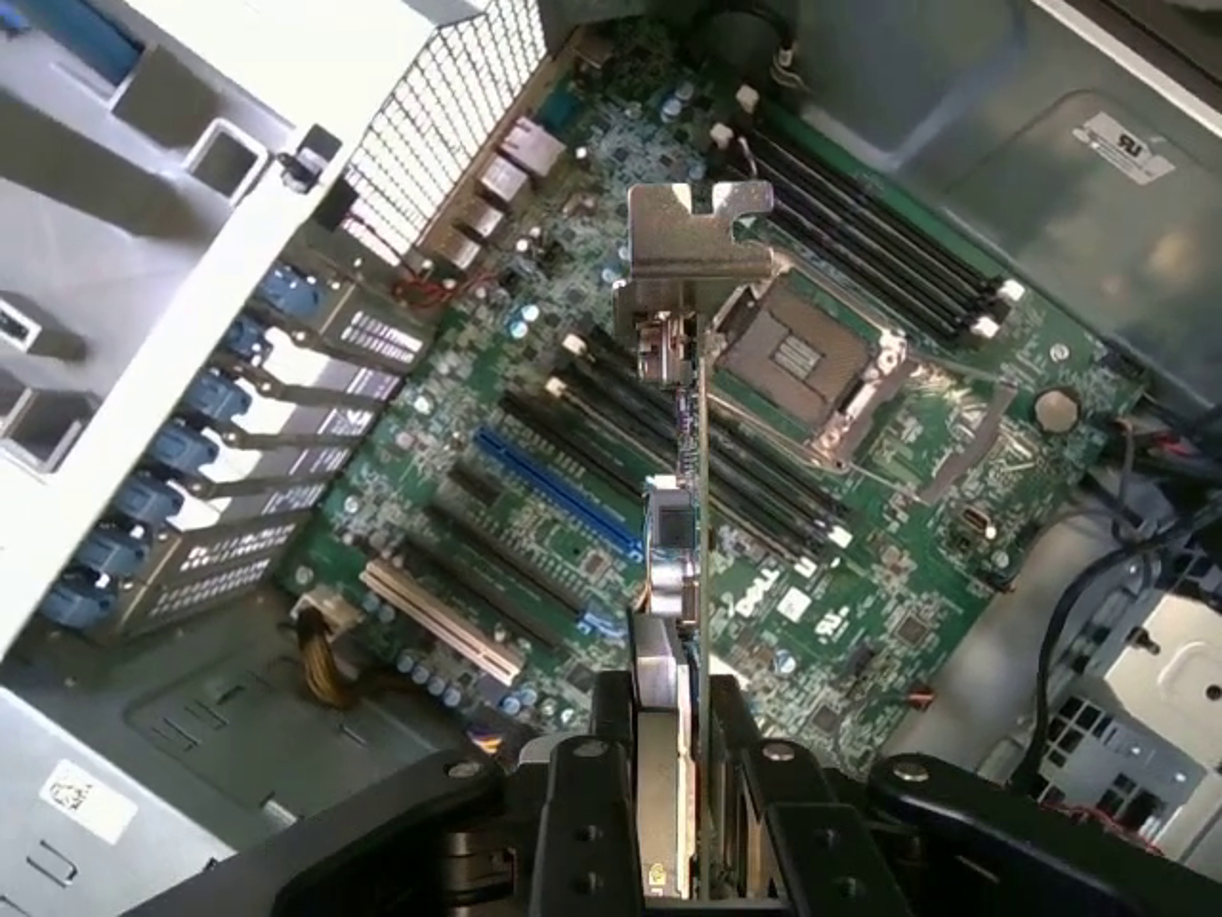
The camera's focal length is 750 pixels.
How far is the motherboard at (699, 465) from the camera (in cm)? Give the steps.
Actual size ~ 28.9 cm
Endpoints: (450, 300), (961, 639)
Apparent size = sqrt((961 - 450)**2 + (639 - 300)**2) = 613 px
Distance = focal length * actual size / apparent size = 750 * 28.9 / 613 = 35.4 cm
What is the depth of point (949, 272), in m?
0.345
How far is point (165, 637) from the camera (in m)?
0.280
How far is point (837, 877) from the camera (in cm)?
7.5
